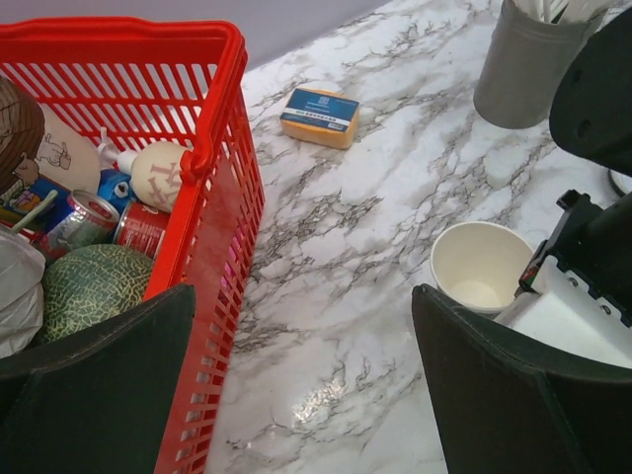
To move the white lid at (125, 158) farther from the middle of the picture, which way would it have to go, left or right?
Answer: Left.
In which direction, left or right, would the red plastic basket at (132, 76) travel across the frame if it were brought toward the middle?
Answer: Right.
